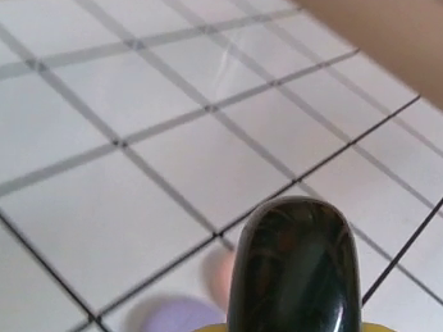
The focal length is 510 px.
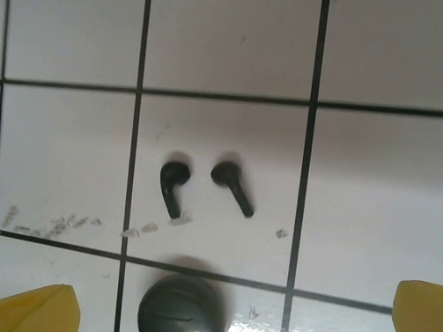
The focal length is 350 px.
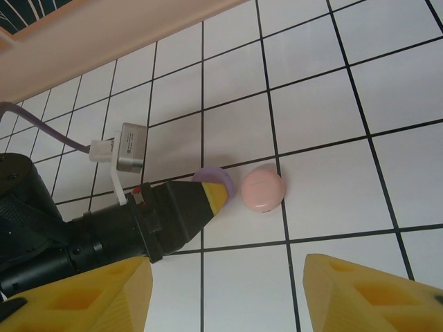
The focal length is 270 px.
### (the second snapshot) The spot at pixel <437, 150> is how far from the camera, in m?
About 0.166 m.

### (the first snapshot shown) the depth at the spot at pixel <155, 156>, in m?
0.380 m, roughly.

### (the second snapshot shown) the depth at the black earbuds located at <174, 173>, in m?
Approximately 0.191 m.

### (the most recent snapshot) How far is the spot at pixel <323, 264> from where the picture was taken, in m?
Roughly 0.079 m.

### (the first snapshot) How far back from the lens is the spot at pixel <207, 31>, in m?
I'd estimate 0.549 m.

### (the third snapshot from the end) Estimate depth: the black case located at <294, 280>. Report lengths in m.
Estimated at 0.071 m.

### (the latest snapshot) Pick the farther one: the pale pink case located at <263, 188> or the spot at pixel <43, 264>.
The pale pink case located at <263, 188> is more distant.

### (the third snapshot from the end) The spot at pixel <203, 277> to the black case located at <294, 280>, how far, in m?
My estimate is 0.250 m.

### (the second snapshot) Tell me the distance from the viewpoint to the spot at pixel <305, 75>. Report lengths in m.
Maybe 0.181 m.

